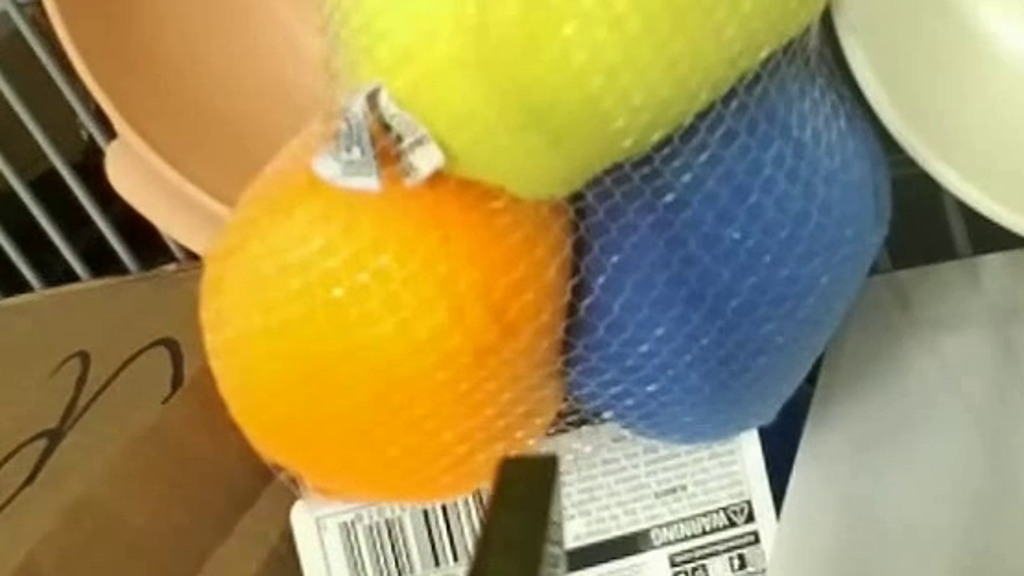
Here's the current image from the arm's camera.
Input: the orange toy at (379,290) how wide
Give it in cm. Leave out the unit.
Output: 6.2
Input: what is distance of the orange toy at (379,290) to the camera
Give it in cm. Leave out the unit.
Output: 21.8
